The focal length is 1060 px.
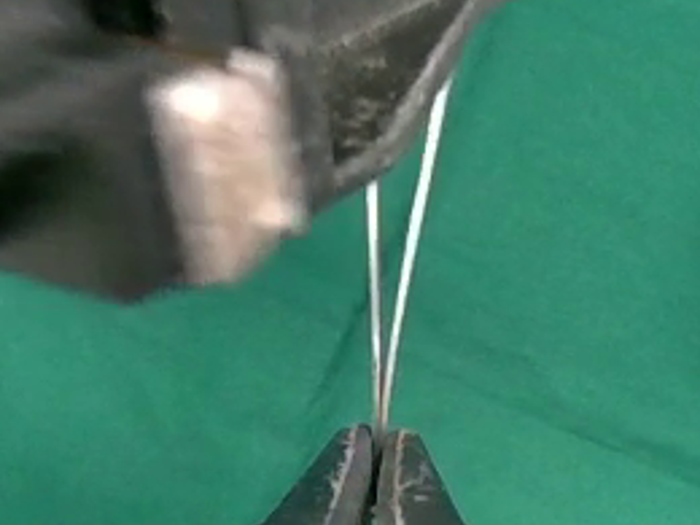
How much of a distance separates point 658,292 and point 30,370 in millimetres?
194

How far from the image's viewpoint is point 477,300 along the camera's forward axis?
0.320 m

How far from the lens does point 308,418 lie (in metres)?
0.319

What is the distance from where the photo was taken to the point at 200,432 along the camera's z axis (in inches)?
12.67

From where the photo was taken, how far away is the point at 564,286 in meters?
0.318

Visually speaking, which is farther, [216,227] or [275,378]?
[275,378]

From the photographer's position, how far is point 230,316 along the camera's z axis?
32.8 cm

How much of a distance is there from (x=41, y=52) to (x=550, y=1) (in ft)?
1.026

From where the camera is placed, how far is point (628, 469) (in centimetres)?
30.4

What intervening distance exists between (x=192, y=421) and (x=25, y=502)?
0.057m

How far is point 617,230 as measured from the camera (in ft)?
1.047

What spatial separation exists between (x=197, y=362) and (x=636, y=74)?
163mm

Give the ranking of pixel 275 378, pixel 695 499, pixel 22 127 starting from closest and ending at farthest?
1. pixel 22 127
2. pixel 695 499
3. pixel 275 378

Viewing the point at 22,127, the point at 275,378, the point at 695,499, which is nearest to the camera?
the point at 22,127

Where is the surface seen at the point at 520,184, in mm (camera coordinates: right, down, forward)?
(53, -24, 326)

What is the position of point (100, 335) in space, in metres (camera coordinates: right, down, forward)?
(-0.077, 0.023, 0.332)

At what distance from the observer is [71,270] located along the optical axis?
4.8cm

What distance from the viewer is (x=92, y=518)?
32.1cm

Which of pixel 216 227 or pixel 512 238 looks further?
pixel 512 238

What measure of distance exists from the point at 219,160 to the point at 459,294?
0.279 metres

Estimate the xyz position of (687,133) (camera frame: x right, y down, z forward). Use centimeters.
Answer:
(10.4, -4.0, 32.3)

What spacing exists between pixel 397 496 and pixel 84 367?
0.772 ft

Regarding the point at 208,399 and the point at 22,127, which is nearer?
the point at 22,127
